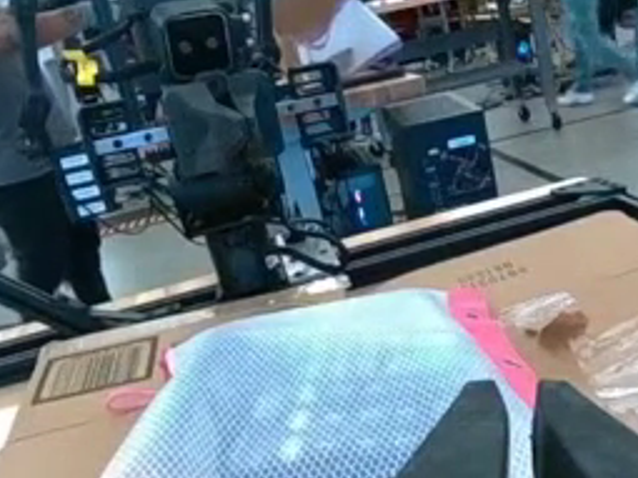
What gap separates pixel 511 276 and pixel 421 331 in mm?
216

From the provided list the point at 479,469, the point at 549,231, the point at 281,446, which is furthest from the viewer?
the point at 549,231

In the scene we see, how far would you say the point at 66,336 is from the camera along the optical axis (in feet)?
2.57

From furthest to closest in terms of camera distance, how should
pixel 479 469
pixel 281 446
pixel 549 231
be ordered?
pixel 549 231 > pixel 281 446 > pixel 479 469

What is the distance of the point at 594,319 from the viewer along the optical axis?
527mm

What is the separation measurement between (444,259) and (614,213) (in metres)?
0.17

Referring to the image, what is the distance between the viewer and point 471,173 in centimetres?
244.6

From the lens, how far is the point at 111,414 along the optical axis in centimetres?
59.8

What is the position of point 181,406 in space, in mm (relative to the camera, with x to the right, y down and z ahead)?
(-66, 82, 407)

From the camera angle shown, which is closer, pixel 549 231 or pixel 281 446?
pixel 281 446

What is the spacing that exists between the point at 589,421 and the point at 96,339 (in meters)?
0.70

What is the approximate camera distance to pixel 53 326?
765 millimetres

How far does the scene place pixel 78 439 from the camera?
57.2 centimetres

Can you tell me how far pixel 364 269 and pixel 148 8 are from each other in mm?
294

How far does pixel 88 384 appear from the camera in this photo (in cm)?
65.8

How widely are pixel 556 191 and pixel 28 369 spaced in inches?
21.31

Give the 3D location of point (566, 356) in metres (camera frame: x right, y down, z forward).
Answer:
(0.152, 0.072, 0.481)

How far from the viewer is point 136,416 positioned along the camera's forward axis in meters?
0.58

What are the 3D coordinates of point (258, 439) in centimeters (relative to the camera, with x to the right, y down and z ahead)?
(-2.7, 9.5, 38.8)

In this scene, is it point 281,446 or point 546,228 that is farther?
point 546,228

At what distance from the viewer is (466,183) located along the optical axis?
8.046 feet

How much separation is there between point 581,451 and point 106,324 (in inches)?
29.51
